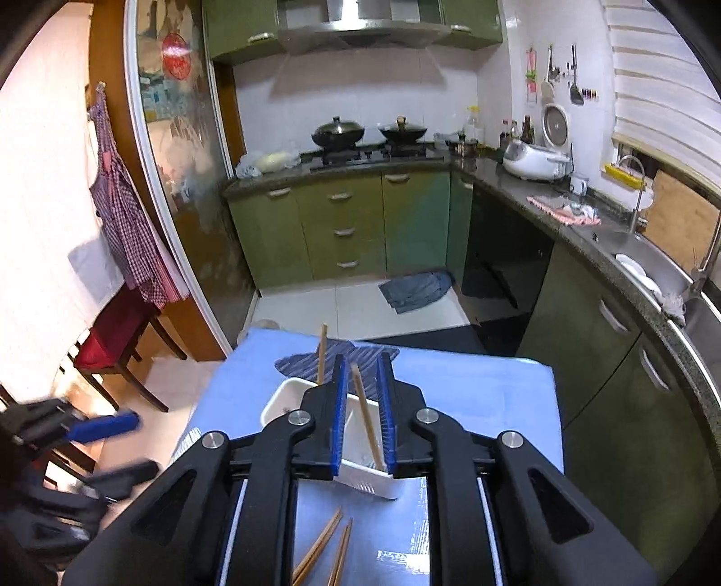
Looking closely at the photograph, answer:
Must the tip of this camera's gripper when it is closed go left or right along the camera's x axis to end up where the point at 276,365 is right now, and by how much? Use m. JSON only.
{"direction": "left", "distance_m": 0.152}

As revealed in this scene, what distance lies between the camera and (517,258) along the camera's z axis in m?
0.92

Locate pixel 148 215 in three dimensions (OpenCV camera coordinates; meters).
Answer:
(-0.838, -0.328, 0.845)

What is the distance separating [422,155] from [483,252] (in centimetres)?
70.2

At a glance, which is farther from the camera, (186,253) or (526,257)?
(186,253)

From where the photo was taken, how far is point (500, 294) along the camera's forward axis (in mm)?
1109

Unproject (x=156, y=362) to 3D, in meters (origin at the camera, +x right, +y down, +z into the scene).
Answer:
(-1.329, 0.426, 1.443)

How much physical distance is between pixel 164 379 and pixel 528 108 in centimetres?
275.2

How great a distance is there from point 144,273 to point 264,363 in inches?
33.65

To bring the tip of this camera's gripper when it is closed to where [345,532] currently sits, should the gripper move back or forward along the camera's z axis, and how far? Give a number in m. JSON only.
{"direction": "forward", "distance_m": 0.125}

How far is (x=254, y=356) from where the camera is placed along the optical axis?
0.51 m

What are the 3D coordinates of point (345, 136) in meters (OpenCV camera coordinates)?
(-0.070, -0.914, 1.387)

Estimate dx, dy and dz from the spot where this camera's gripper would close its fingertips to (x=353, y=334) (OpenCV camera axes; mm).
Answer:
(-24, 169, 1406)

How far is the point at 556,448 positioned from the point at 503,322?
0.89 metres

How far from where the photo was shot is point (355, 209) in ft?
4.95

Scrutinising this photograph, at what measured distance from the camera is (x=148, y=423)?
3.587 ft

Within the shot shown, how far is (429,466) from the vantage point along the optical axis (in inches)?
2.55

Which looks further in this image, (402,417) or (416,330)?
(416,330)

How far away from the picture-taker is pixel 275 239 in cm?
158.4

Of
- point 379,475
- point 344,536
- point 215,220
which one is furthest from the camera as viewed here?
point 215,220

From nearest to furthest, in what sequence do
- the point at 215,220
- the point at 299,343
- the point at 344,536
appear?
the point at 344,536 → the point at 299,343 → the point at 215,220

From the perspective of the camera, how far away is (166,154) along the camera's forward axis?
0.83 m

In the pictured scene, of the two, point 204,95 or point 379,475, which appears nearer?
point 379,475

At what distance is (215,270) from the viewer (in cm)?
127.9

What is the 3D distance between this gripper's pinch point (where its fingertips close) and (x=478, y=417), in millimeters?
330

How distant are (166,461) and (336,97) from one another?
236.7cm

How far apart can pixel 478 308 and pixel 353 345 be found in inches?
42.68
